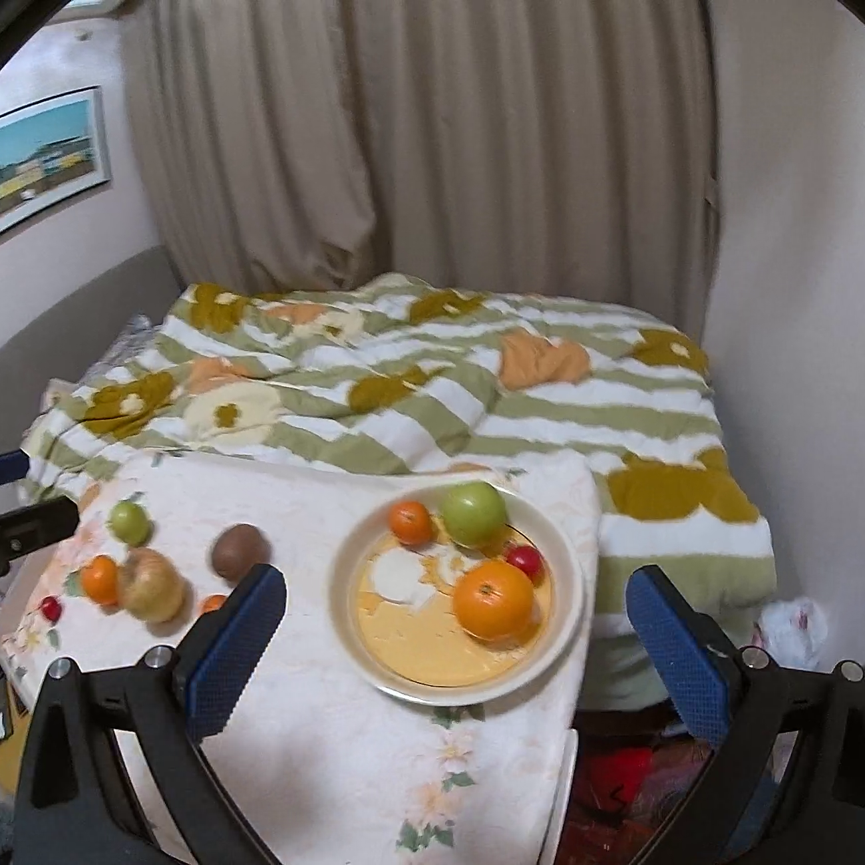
- From this vantage point, how far off is the flowered quilt near (394, 376), in cm? Return JSON.
- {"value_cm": 86.8}
- Please tell me whether the green apple near (472, 509) or the small orange fruit near (494, 593) is farther from the camera. Return JSON.
- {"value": "green apple"}
- the green apple near (472, 509), width
Give it in cm. Return JSON.
- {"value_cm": 5.2}
- need width of the small orange fruit near (494, 593)
Give it in cm. Return JSON.
- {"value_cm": 5.7}
- how far is it the small orange fruit near (494, 593) to the plate near (343, 581)
Give it in cm. Return JSON.
- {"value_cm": 13.0}
